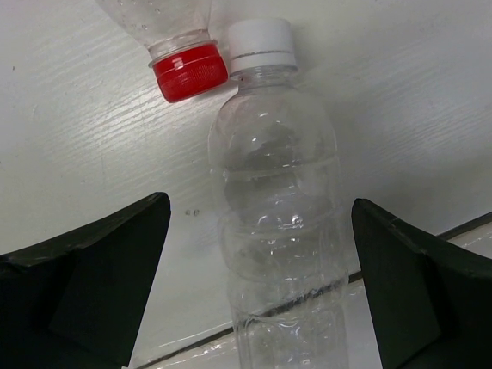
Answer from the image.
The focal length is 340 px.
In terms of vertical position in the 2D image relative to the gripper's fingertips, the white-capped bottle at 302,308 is further down.
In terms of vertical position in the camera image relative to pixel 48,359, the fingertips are further up.
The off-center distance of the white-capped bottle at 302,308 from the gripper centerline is 0.025 m to the right.
